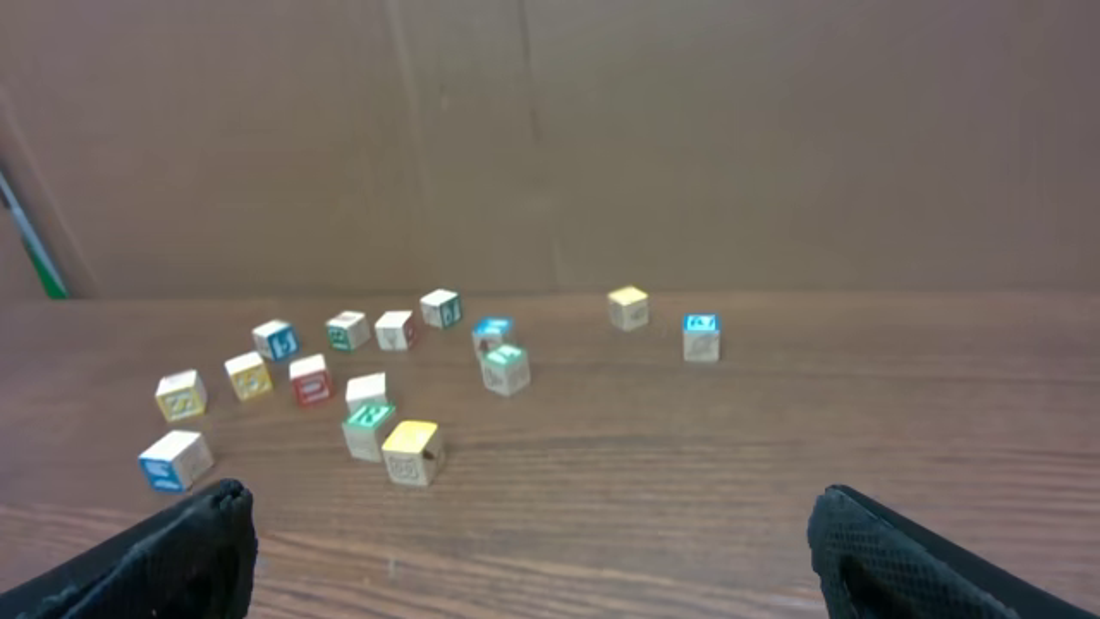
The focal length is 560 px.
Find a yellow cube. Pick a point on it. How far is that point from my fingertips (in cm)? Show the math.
Where the fingertips would meet: pixel (543, 512), depth: about 9.5 cm
Yellow cube: pixel (409, 451), depth: about 37.0 cm
Ahead = object depth - fingertip depth = 37.0 - 9.5 = 27.5 cm
Right of the fingertips: about -9.0 cm
Down from the fingertips: about 6.1 cm
Distance = sqrt(ahead^2 + right^2 + down^2) = sqrt(27.5^2 + (-9.0)^2 + 6.1^2) = 29.6 cm
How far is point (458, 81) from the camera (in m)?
0.584
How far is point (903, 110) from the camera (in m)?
0.493
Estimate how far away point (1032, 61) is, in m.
0.457
